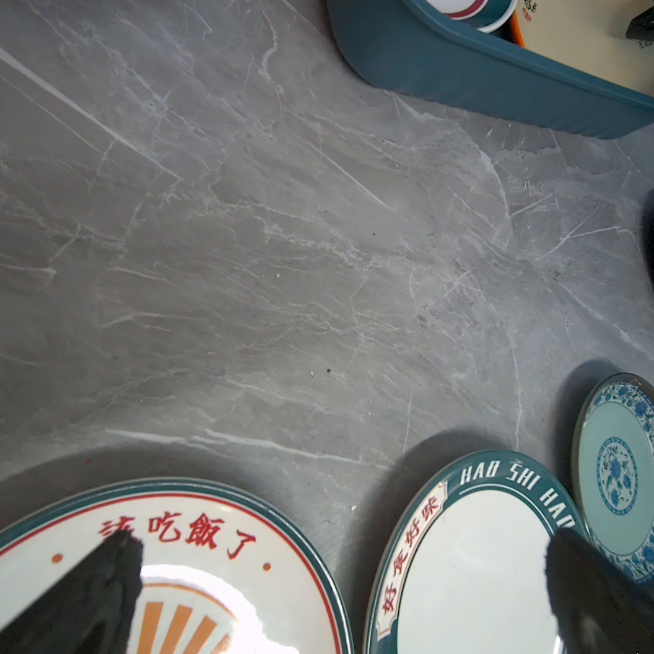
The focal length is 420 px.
> Starting at the middle of the photo, does the path to the teal-rimmed plate at pixel [460, 619] head away from or towards the left border?
[1] towards
[2] away from
2
> Suppose the teal-rimmed plate at pixel [460, 619] gets flicked horizontally so it crosses the whole picture before leaving. Does it go right or left?
[1] left
[2] right
1
